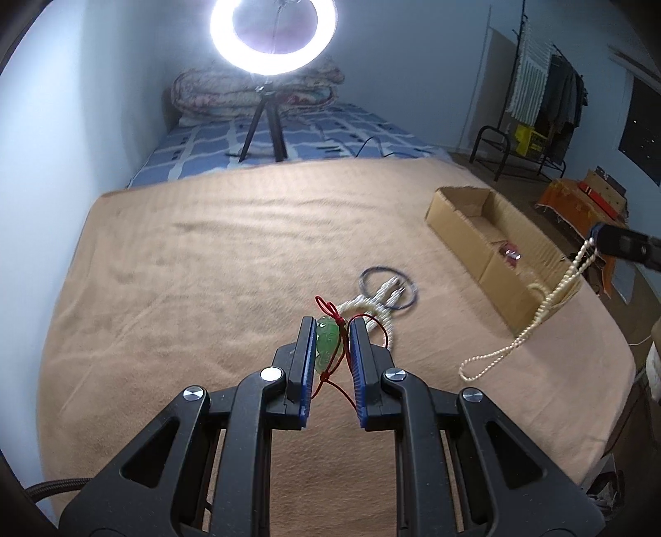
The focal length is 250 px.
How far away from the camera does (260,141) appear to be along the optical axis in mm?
666

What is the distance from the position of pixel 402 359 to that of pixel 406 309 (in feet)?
0.21

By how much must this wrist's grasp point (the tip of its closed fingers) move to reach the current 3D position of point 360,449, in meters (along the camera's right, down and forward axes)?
(0.024, 0.119, 0.036)

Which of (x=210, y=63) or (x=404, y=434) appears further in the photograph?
(x=210, y=63)

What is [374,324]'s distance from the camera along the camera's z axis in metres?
0.26

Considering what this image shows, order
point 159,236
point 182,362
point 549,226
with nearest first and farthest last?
point 182,362 → point 159,236 → point 549,226

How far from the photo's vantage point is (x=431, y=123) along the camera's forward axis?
5.716ft

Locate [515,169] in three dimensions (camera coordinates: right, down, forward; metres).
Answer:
(1.908, -0.948, 2.000)

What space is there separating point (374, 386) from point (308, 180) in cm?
44.3

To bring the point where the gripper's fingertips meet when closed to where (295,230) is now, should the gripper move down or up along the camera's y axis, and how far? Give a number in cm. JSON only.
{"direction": "up", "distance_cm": 7.8}

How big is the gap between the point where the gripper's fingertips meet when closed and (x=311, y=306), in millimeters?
139

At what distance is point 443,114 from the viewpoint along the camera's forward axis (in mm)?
1702

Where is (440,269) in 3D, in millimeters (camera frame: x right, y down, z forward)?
(151, 11, 331)

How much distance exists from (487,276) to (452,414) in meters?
0.28

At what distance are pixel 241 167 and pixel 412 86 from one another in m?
1.63

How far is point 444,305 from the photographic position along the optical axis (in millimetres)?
284

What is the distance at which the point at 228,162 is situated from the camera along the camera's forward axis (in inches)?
21.35

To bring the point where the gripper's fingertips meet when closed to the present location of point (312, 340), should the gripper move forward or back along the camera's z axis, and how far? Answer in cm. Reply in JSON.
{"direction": "back", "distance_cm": 2.8}

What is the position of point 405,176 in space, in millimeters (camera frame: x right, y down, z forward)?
(168, -191, 540)

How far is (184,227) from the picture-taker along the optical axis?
0.34 meters

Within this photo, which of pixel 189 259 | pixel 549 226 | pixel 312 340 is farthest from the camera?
pixel 549 226

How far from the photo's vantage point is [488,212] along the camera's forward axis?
433 mm

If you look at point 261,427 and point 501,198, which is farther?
point 501,198

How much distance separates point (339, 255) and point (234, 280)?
13.6 cm

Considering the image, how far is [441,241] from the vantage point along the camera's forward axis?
37.8cm

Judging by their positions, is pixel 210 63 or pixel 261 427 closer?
pixel 261 427

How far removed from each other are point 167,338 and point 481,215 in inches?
21.76
